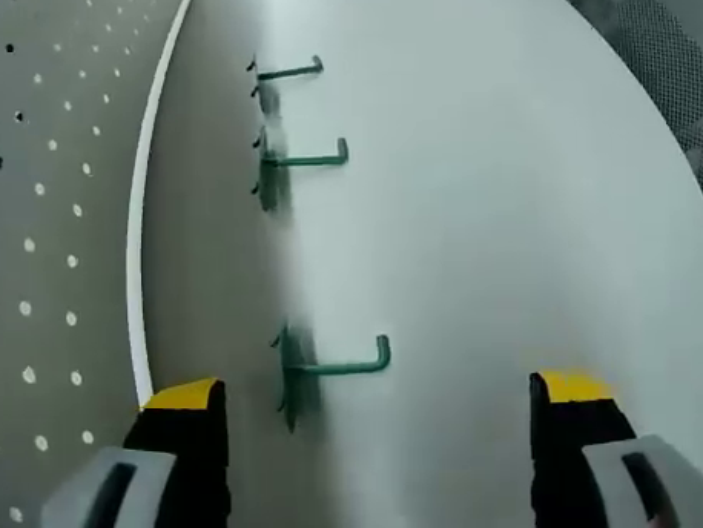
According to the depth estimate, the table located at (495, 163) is 141 mm from the camera.
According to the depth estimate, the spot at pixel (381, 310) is 134 mm from the camera.
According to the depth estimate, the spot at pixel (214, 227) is 155 mm from the camera.
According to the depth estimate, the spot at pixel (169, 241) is 158 mm from the camera.
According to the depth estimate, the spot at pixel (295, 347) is 135 mm from the camera.
